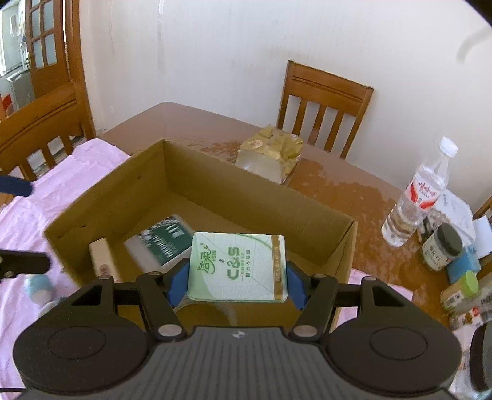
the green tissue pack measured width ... 53 millimetres
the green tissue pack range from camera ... 122 millimetres
